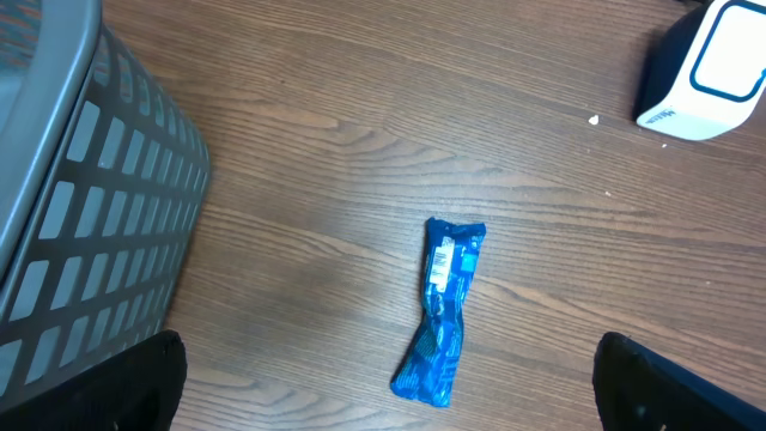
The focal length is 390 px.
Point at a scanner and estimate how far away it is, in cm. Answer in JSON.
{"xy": [706, 65], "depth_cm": 37.6}
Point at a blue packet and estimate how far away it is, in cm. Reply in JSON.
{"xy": [443, 310], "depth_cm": 38.1}
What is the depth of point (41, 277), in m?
0.170
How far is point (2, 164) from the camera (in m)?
0.131
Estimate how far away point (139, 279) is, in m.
0.281
